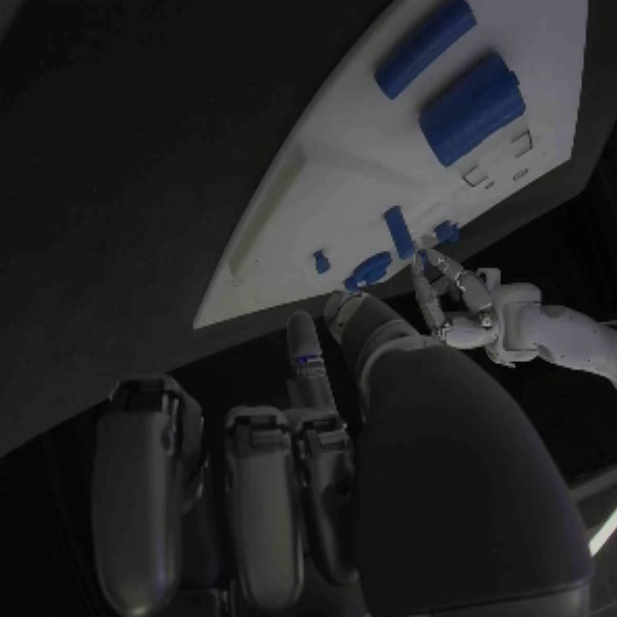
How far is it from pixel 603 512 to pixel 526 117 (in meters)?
3.312

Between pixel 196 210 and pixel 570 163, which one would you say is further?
pixel 570 163

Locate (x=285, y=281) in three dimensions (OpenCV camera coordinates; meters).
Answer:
(-0.025, -0.024, 0.316)

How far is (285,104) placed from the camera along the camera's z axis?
0.127 meters

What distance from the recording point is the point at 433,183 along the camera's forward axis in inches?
9.76

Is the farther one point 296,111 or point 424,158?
point 424,158

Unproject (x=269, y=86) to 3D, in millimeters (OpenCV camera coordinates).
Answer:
(-20, -79, 114)

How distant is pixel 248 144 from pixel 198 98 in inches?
1.44

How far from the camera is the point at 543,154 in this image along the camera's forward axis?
0.814 ft

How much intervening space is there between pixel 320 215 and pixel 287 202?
39 mm

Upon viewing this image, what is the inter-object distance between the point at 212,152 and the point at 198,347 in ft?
0.871

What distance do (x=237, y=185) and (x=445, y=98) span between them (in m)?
0.123

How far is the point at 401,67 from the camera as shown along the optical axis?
0.106 metres

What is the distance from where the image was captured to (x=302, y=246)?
0.229m

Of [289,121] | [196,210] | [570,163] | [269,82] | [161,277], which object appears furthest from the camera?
[570,163]

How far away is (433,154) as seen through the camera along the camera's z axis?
0.206m

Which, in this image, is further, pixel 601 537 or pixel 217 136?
pixel 601 537

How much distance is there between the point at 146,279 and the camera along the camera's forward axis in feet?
0.620

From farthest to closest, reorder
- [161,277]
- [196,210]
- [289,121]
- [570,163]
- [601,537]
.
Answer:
[601,537] > [570,163] > [161,277] > [196,210] > [289,121]

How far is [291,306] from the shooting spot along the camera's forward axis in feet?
1.343

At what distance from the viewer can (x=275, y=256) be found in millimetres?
221

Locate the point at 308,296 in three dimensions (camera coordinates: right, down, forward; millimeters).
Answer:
(0, -14, 403)

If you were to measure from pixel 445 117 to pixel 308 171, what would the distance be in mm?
79
